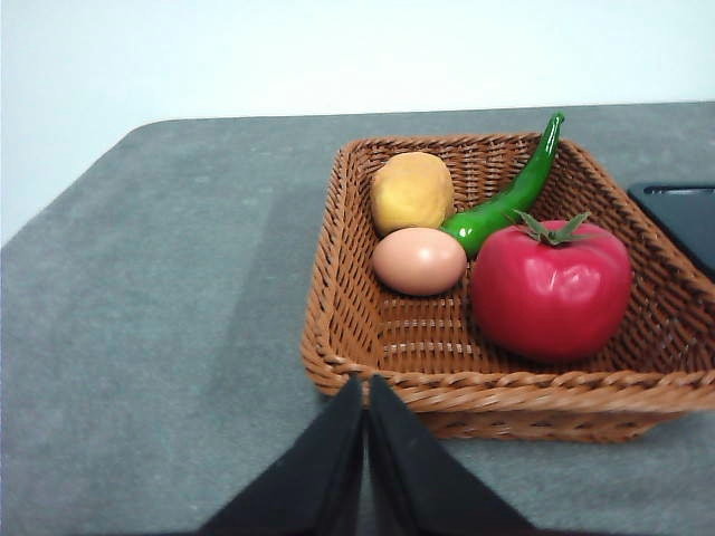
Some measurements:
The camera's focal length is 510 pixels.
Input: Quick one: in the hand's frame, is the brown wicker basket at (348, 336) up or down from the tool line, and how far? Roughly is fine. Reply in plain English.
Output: The TCP, moving up or down in the gripper's frame to center on the brown wicker basket at (348, 336), needs to go 5 cm down.
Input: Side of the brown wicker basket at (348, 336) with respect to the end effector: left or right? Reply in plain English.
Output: Aligning the TCP with the brown wicker basket at (348, 336) requires a shift to the left.
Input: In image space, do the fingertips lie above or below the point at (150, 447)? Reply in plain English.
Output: In the shot, the fingertips are above the point at (150, 447).
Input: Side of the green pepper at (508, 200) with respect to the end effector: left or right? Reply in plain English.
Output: Aligning the TCP with the green pepper at (508, 200) requires a shift to the right.
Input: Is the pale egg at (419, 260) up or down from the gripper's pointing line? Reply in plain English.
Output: For pointing at the pale egg at (419, 260), the required vertical shift in the tool frame is down.
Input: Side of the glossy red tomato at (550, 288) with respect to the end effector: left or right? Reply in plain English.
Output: Aligning the TCP with the glossy red tomato at (550, 288) requires a shift to the right.
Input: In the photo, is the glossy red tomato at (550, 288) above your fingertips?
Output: Yes.
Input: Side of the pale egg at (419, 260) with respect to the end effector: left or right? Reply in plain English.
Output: Aligning the TCP with the pale egg at (419, 260) requires a shift to the right.
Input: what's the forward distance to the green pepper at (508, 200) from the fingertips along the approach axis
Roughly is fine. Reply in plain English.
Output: The axial distance from the jaws to the green pepper at (508, 200) is 27 cm.
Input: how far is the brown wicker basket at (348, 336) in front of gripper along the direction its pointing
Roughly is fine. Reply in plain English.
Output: The axial distance from the jaws to the brown wicker basket at (348, 336) is 12 cm.
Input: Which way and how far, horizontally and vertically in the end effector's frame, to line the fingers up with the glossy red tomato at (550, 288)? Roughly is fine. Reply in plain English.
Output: To line the gripper up with the glossy red tomato at (550, 288) in its own frame, it should move 8 cm right and 2 cm down.
